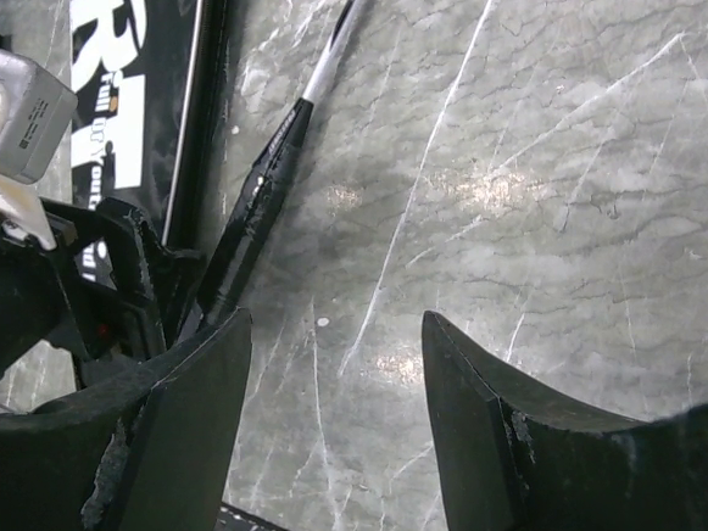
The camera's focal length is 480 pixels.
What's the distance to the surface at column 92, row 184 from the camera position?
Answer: 373 millimeters, roughly.
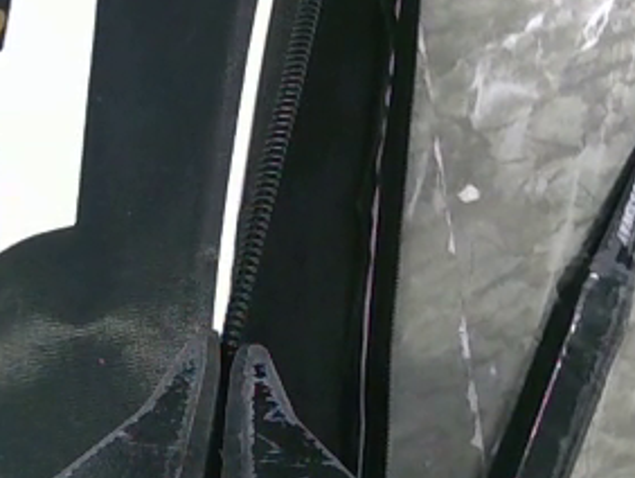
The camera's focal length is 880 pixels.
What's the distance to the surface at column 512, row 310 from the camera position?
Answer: 309 millimeters, roughly.
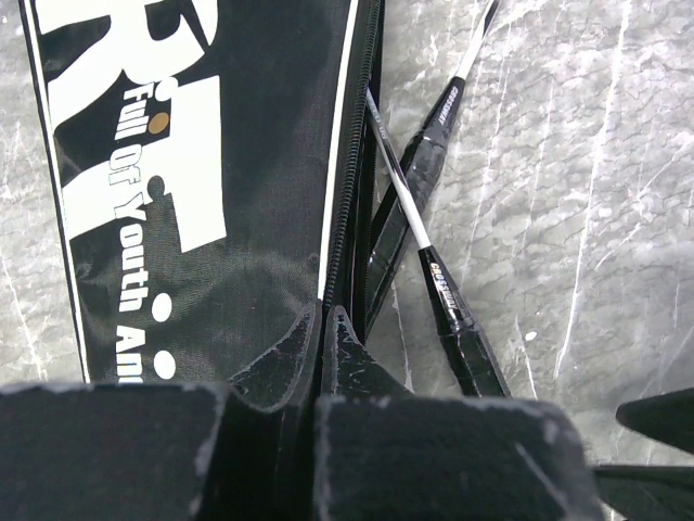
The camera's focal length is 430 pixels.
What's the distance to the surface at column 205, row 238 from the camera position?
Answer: 214 millimeters, roughly.
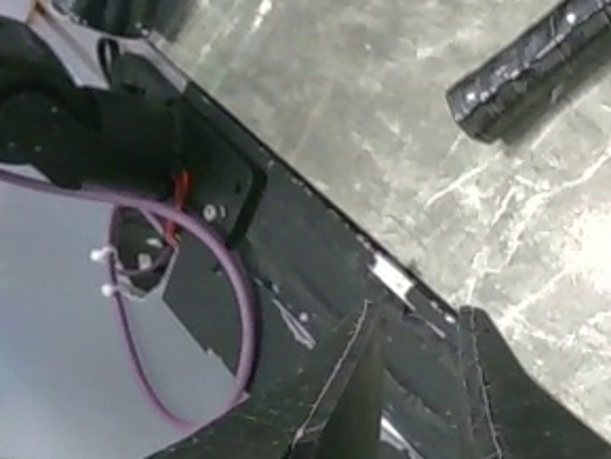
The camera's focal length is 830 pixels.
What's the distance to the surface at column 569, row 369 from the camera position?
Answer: 323 millimeters, roughly.
